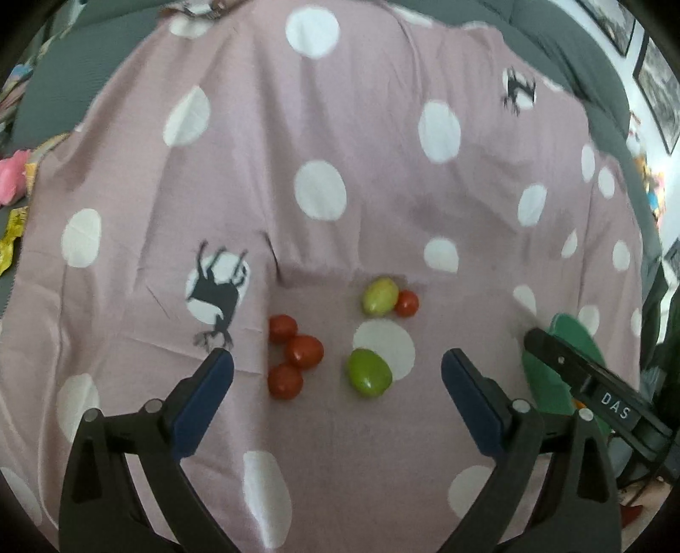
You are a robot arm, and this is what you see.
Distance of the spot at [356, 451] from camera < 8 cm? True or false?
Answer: False.
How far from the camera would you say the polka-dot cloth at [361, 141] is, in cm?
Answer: 26.8 cm.
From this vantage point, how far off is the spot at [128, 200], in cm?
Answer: 19.6 cm.
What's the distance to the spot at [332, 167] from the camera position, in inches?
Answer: 11.0 in.
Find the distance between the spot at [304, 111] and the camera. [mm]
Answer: 239 mm.
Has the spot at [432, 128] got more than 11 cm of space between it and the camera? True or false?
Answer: True.
